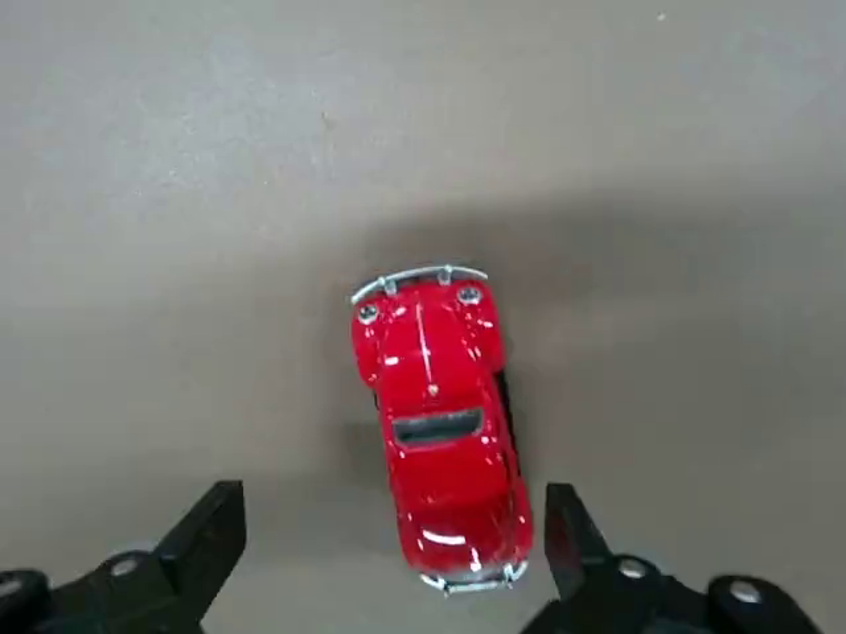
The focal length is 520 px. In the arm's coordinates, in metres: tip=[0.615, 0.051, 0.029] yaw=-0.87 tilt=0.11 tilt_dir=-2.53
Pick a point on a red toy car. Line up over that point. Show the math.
Red toy car: at (438, 424)
Where the gripper would land: (398, 490)
Offset right in the picture ≈ 0.012 m
Offset up in the picture ≈ 0.022 m
Picture right, in the arm's axes = (cos(yaw), sin(yaw)) = (cos(-0.87), sin(-0.87)) = (0.645, -0.764)
Picture up, in the arm's axes = (-sin(yaw), cos(yaw)) = (0.764, 0.645)
Move = offset right × picture right + offset up × picture up = 0.012 × (0.645, -0.764) + 0.022 × (0.764, 0.645) = (0.025, 0.005) m
Target = tip + move = (0.615, 0.051) + (0.025, 0.005) = (0.640, 0.056) m
Length of the move = √(0.025² + 0.005²) = 0.025 m
Lined up before moving (within 0.02 m)? 0.025 ≥ 0.02, so no
